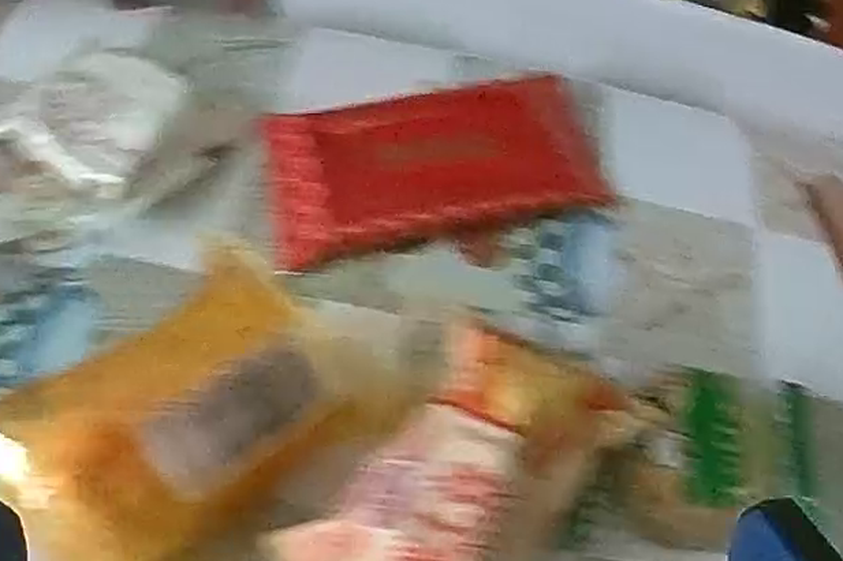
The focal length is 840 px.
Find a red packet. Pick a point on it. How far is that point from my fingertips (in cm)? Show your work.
Where the fingertips would meet: pixel (370, 484), depth ≈ 13.1 cm
Red packet: pixel (387, 174), depth ≈ 27.4 cm
Forward = object depth - fingertip depth = 27.4 - 13.1 = 14.3 cm
Right of the fingertips ≈ 0.5 cm
Down from the fingertips ≈ -6.5 cm
Total distance = √(forward² + right² + down²) = √(14.3² + 0.5² + (-6.5)²) = 15.7 cm
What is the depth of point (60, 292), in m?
0.251
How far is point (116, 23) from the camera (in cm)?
31.8
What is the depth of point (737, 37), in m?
0.319
